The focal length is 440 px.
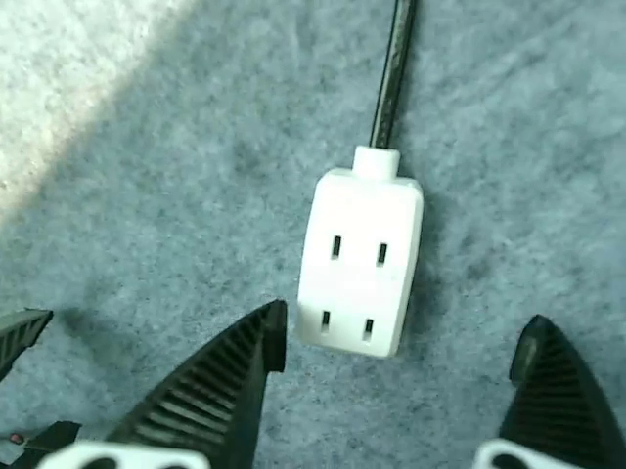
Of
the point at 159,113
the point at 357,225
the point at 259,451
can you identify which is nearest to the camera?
the point at 357,225

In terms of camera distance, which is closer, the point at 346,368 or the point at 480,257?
the point at 480,257

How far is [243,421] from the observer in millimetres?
87

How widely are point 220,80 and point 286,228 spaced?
48 millimetres

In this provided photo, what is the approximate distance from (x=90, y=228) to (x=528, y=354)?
0.145m

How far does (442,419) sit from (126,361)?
12.2 cm

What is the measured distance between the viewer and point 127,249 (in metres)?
0.157

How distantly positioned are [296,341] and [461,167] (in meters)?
0.080

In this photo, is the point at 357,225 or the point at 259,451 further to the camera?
the point at 259,451

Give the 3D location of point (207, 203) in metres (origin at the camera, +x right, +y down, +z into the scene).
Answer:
(-0.038, -0.010, 0.143)

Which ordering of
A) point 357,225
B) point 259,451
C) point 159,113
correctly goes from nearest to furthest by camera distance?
point 357,225 → point 159,113 → point 259,451

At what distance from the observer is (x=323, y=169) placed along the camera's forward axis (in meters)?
0.130

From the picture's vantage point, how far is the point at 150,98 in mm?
135

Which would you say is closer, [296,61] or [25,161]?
[296,61]

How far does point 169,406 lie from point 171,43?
0.099 m

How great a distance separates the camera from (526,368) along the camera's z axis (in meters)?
0.099

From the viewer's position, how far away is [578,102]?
108mm

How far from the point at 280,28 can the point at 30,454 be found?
0.174 m

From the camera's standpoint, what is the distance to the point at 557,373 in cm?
9.4

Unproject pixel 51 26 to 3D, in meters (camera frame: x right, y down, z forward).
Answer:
(-0.084, -0.064, 0.135)

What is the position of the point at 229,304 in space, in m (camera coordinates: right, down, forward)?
(-0.033, 0.024, 0.155)

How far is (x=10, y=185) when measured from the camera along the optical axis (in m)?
0.160

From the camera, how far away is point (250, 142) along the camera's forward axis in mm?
132
